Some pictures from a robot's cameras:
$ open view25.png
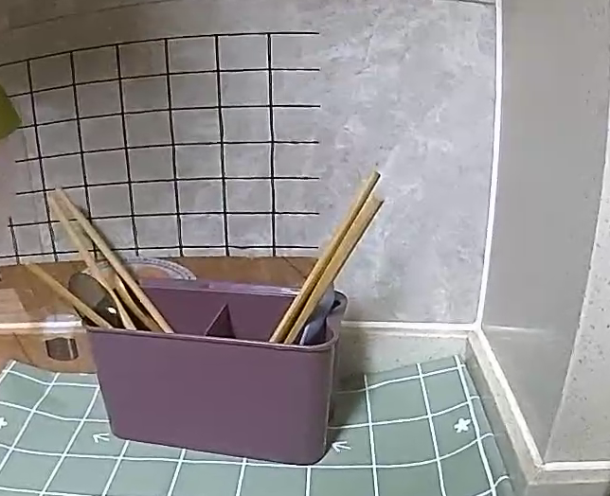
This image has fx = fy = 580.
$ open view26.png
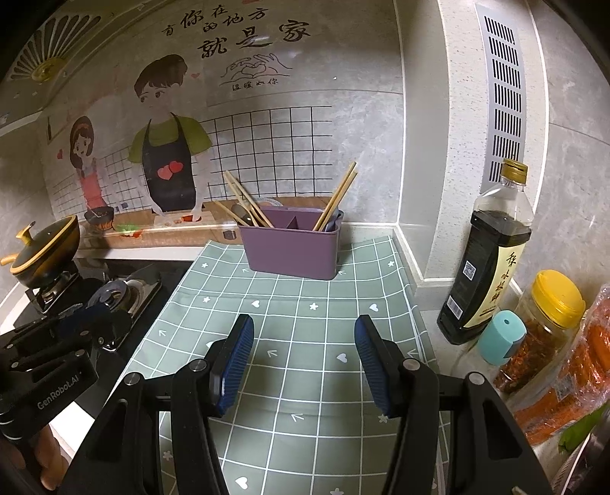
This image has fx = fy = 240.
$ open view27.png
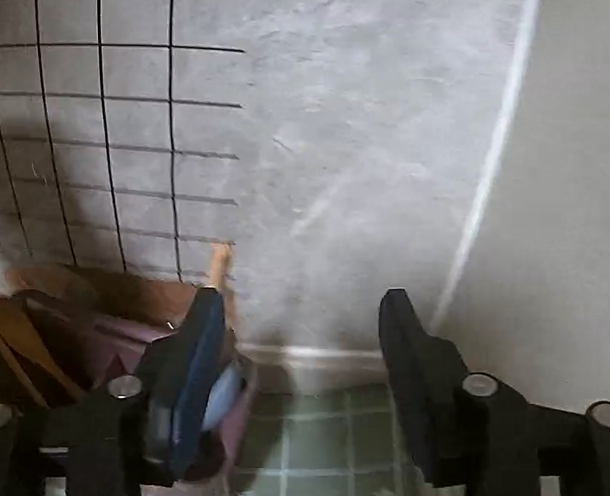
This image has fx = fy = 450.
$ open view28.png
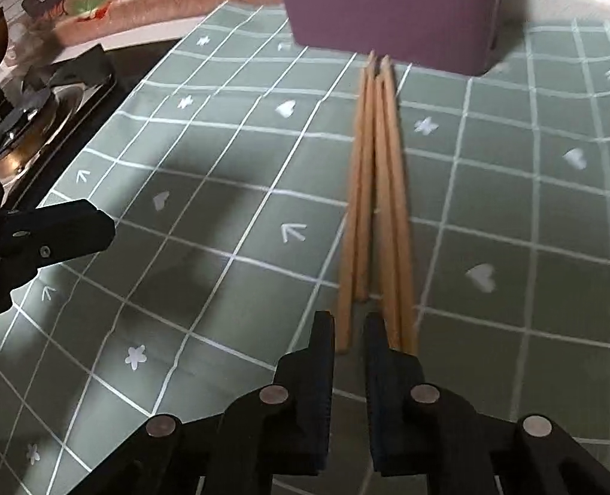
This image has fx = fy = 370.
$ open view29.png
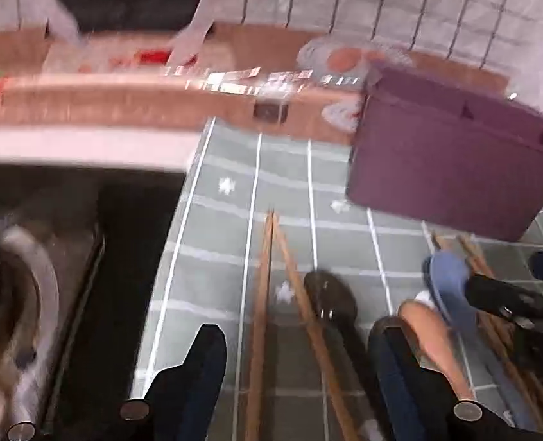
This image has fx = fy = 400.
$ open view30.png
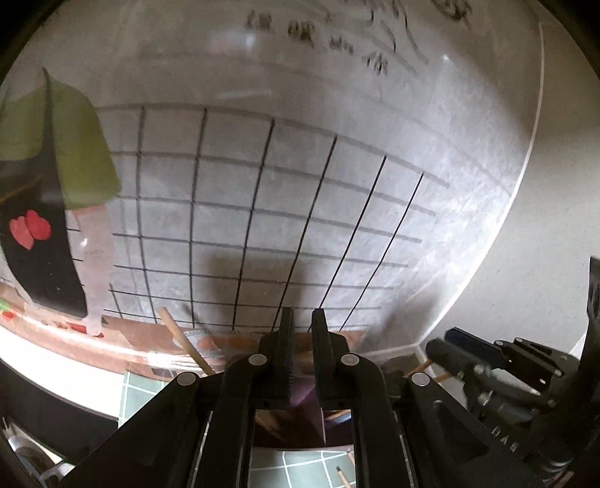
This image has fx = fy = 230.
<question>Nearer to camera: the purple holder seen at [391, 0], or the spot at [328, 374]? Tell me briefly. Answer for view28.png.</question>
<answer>It's the spot at [328, 374].</answer>
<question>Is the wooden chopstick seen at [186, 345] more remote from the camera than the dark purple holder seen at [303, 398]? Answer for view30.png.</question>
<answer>Nope</answer>
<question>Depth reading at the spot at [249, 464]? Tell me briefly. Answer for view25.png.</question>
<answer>Approximately 16.3 in.</answer>
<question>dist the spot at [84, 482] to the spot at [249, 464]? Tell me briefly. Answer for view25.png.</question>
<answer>That's roughly 5.0 in.</answer>
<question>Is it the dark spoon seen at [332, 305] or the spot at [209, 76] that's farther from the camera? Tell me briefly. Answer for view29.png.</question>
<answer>The spot at [209, 76] is the farther one.</answer>
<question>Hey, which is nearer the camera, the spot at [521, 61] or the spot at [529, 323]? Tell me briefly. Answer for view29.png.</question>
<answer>The spot at [529, 323] is closest.</answer>
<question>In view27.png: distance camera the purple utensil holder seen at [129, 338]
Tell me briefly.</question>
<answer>Close to 10.8 in.</answer>
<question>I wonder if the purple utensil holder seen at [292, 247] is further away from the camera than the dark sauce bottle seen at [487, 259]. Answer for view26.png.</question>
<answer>Yep</answer>
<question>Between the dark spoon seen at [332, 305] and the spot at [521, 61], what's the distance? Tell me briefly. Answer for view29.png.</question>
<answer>Around 12.8 in.</answer>
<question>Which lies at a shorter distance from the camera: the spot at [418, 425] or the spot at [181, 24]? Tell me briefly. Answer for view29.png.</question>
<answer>The spot at [418, 425] sits closer.</answer>
